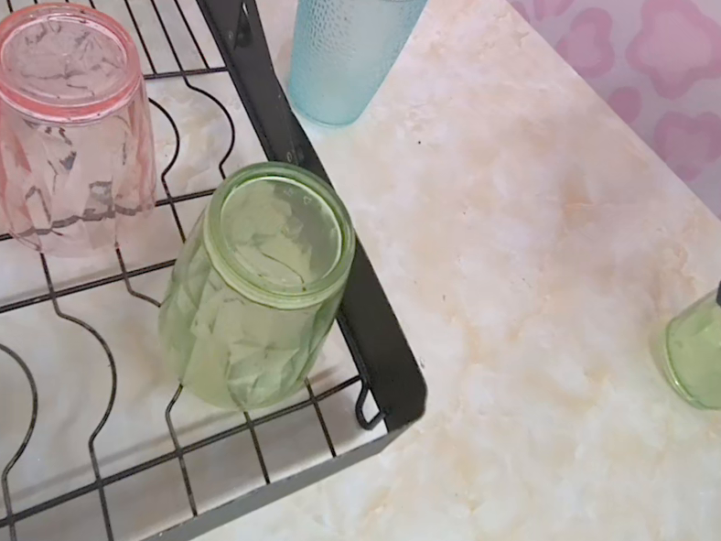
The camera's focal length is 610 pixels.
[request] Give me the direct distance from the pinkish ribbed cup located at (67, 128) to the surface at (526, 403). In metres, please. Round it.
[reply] It's about 0.29 metres.
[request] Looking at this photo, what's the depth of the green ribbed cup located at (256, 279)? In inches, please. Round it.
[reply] Estimated at 9 inches.
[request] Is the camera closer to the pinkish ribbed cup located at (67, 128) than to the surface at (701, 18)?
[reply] yes
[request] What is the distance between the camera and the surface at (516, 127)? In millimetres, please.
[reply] About 506 millimetres from the camera.
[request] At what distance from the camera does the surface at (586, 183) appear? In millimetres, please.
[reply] Around 499 millimetres.
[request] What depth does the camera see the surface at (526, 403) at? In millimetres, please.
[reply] 382 millimetres or so.
